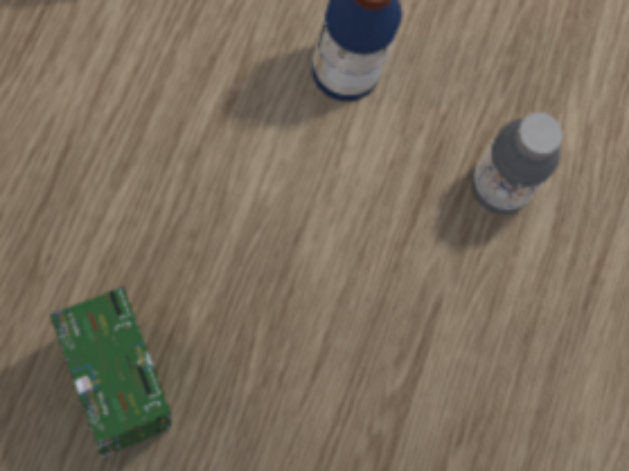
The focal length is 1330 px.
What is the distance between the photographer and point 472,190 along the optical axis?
1004mm

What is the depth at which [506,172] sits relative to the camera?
92.4 cm

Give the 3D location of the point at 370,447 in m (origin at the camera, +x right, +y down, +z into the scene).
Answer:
(0.041, 0.148, 0.947)

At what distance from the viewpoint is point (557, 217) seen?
3.302 ft

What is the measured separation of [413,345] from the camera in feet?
3.180

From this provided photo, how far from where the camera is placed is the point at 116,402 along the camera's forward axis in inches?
33.93

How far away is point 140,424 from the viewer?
2.821ft

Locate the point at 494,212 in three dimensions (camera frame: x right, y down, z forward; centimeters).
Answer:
(13.7, -1.7, 100.1)

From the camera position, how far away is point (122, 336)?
87.3cm

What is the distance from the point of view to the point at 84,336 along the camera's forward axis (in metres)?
0.871
